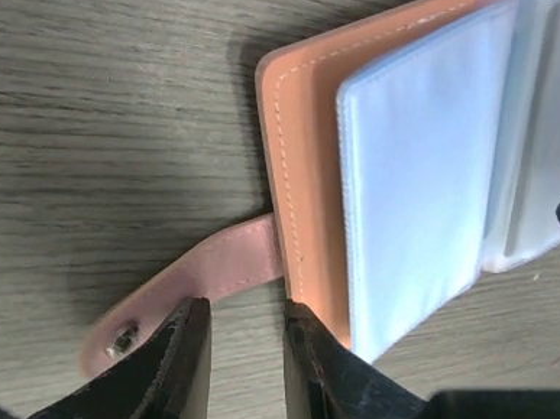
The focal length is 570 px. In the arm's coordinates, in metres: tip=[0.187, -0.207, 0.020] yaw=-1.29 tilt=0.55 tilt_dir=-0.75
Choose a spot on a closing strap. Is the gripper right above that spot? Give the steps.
Closing strap: pixel (238, 259)
Where the gripper would land: (233, 296)
Error right in the picture ≈ 0.001 m
Error up in the picture ≈ 0.012 m
Picture right, in the arm's axes = (cos(yaw), sin(yaw)) = (cos(-1.29), sin(-1.29)) = (0.277, -0.961)
Picture up, in the arm's axes = (-sin(yaw), cos(yaw)) = (0.961, 0.277)
Move = error right × picture right + error up × picture up = 0.001 × (0.277, -0.961) + 0.012 × (0.961, 0.277) = (0.012, 0.002) m
Goal = tip + move = (0.187, -0.207) + (0.012, 0.002) = (0.199, -0.205) m
Length of the move = √(0.012² + 0.002²) = 0.012 m
Lined up (within 0.02 m)? 0.012 < 0.02, so yes
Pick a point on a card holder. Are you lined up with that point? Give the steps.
Card holder: pixel (534, 100)
Where the gripper would land: (233, 296)
Error right in the picture ≈ 0.087 m
Error up in the picture ≈ 0.044 m
Picture right, in the arm's axes = (cos(yaw), sin(yaw)) = (cos(-1.29), sin(-1.29)) = (0.277, -0.961)
Picture up, in the arm's axes = (-sin(yaw), cos(yaw)) = (0.961, 0.277)
Move = error right × picture right + error up × picture up = 0.087 × (0.277, -0.961) + 0.044 × (0.961, 0.277) = (0.066, -0.071) m
Goal = tip + move = (0.187, -0.207) + (0.066, -0.071) = (0.253, -0.278) m
Length of the move = √(0.066² + (-0.071)²) = 0.097 m
Lined up (within 0.02 m)? 0.097 ≥ 0.02, so no
